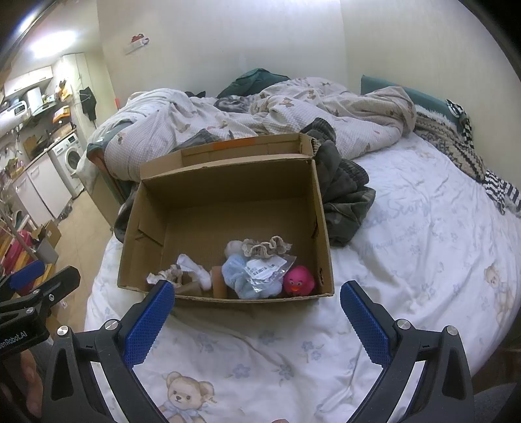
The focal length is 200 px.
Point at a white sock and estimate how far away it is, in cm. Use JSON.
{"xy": [197, 272], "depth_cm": 28.7}
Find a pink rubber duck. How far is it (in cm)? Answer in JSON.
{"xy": [298, 280], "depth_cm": 24.6}
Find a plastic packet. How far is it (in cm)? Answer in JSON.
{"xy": [267, 268], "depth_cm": 24.6}
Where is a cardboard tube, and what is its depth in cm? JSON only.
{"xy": [219, 281], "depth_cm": 28.8}
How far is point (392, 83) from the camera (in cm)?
81.2
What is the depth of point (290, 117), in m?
0.459
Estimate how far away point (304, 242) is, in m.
0.310
